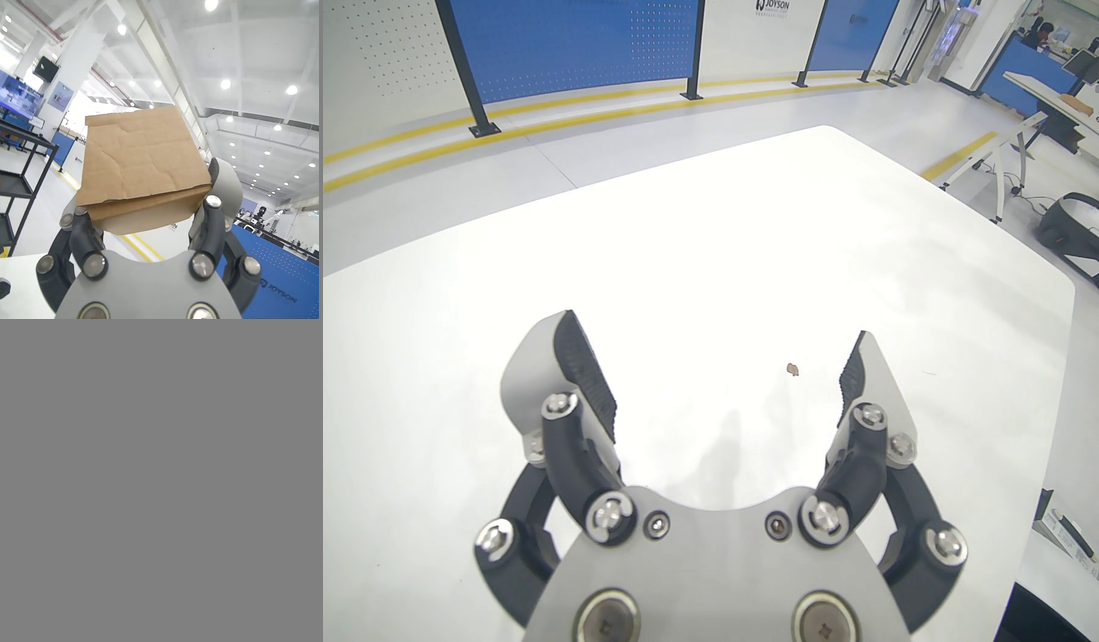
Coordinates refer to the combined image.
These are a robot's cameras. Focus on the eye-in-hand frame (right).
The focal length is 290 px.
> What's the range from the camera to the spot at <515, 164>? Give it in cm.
Looks like 138 cm.
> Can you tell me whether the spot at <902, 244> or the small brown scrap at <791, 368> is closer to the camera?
The small brown scrap at <791, 368> sits closer.
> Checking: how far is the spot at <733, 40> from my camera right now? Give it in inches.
The camera is 78 in from the spot at <733, 40>.
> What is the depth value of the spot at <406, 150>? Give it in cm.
Maybe 128 cm.
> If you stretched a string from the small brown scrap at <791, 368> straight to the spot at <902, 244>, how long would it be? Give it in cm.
My estimate is 30 cm.
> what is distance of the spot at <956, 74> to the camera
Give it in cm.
About 401 cm.
